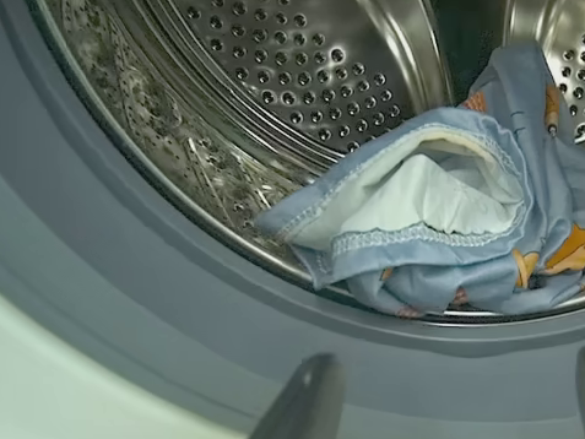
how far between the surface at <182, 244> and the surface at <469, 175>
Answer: Approx. 10.8 cm.
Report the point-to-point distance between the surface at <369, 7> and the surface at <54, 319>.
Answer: Approx. 32.3 cm.
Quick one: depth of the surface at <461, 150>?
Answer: Approx. 23.0 cm.
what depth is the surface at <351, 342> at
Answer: Approx. 22.8 cm.
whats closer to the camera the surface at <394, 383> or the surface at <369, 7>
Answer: The surface at <394, 383>.
